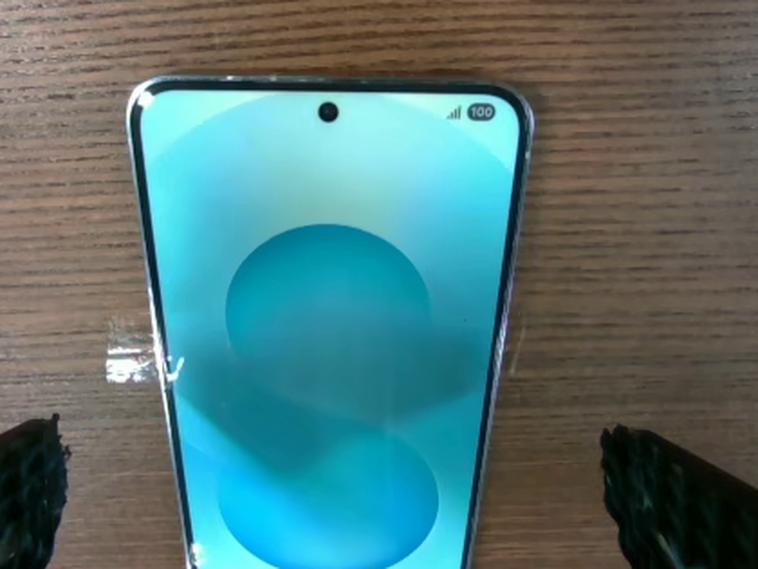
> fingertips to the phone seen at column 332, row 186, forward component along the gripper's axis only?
That'd be 3.1 cm.
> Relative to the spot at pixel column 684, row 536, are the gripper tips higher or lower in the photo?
The gripper tips are higher in the photo.
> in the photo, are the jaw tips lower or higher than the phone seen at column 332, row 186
The jaw tips are lower in the photo.
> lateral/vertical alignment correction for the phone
The move is 0.2 cm to the left and 3.5 cm up.
